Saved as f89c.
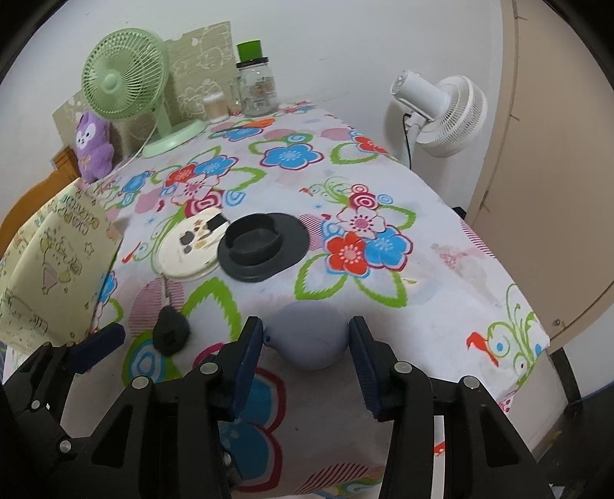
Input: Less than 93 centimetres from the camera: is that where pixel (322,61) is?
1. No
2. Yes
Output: 2.
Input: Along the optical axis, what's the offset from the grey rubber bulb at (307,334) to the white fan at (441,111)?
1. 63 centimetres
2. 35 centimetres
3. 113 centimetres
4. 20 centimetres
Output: 2.
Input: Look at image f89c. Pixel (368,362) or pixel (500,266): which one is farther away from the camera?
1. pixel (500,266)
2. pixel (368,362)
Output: 1.
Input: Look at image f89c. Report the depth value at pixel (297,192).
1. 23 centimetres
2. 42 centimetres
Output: 1.
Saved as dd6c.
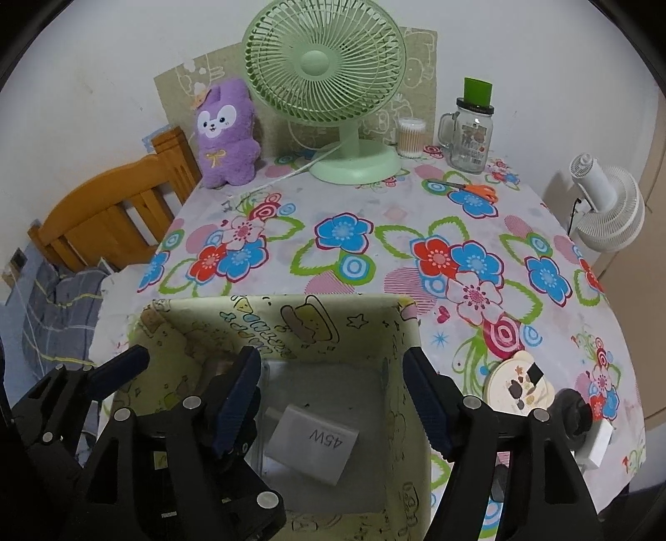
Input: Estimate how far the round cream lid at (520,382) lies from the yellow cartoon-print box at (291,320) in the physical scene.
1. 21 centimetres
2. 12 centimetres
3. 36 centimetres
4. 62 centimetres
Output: 1.
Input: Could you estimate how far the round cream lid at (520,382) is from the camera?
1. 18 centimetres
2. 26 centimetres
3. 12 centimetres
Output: 1.
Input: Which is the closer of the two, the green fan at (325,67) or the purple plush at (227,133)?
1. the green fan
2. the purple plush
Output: 1.
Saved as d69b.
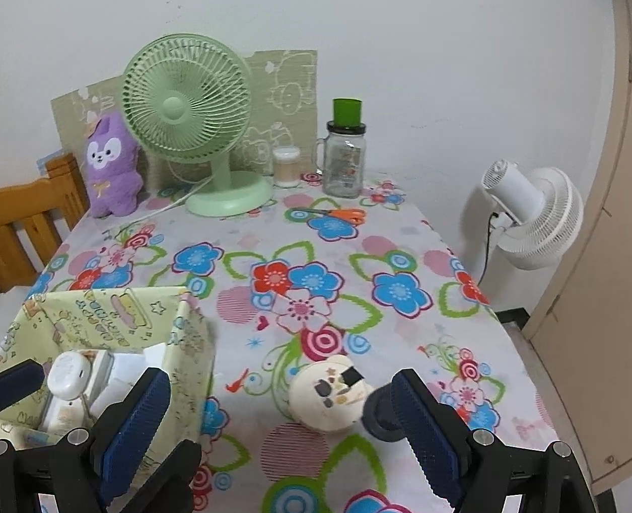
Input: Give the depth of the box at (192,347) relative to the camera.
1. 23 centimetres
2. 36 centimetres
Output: 1.
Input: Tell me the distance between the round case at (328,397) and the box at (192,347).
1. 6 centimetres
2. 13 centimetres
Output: 2.
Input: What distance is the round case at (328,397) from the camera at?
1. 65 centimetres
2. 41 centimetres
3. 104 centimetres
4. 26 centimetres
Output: 4.
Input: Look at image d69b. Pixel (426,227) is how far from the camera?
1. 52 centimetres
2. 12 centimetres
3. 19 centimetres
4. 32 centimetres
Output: 1.
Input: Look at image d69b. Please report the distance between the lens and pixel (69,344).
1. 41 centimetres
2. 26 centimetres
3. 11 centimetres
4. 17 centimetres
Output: 2.
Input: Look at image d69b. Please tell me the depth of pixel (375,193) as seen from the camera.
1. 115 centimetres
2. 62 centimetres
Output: 2.
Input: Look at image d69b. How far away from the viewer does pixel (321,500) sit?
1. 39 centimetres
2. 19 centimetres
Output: 2.
